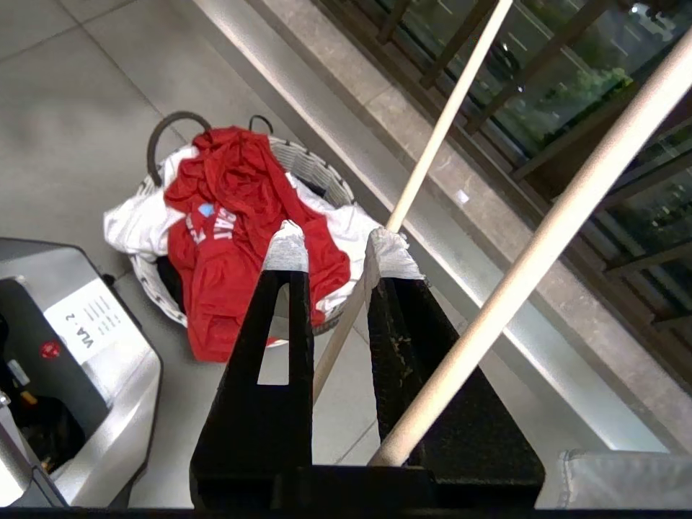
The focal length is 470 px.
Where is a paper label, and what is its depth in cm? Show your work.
Pixel: (88, 318)
Edges: (71, 294), (108, 347)
Size in pixels = sqrt((108 - 71)^2 + (347 - 294)^2) = 65 px
True size ≈ 10.2 cm
Distance = focal length * true size / size in pixels = 470 * 10.2 / 65 = 73.8 cm
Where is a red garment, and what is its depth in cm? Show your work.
Pixel: (232, 179)
Edges: (173, 263), (308, 209)
Size in pixels = sqrt((308 - 173)^2 + (263 - 209)^2) = 145 px
True size ≈ 22.5 cm
Distance = focal length * true size / size in pixels = 470 * 22.5 / 145 = 72.9 cm
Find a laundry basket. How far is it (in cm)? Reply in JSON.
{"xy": [299, 161], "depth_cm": 82.9}
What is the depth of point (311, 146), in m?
1.18
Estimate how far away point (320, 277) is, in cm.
67.2
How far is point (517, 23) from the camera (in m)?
0.77
